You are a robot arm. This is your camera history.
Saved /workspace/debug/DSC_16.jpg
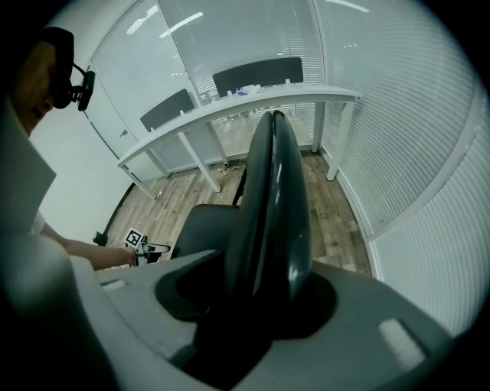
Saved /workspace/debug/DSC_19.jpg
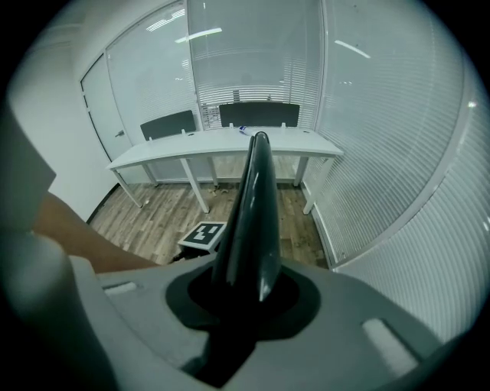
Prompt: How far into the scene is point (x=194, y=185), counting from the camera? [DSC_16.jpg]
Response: The distance between the camera and point (x=194, y=185) comes out to 1392 mm.

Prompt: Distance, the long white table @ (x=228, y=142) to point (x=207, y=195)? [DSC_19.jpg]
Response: In the real scene, the long white table @ (x=228, y=142) and point (x=207, y=195) are separated by 893 mm, point to point.

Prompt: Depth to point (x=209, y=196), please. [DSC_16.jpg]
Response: Looking through the camera, point (x=209, y=196) is about 1204 mm away.

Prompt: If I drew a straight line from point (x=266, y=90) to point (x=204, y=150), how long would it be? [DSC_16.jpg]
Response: Point (x=266, y=90) and point (x=204, y=150) are 1098 mm apart.

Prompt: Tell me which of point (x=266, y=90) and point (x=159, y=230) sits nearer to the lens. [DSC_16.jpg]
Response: Comparing point (x=266, y=90) with point (x=159, y=230), the nearer to the camera is point (x=266, y=90).

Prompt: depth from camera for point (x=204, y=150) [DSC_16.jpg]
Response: The distance between the camera and point (x=204, y=150) comes out to 1442 mm.

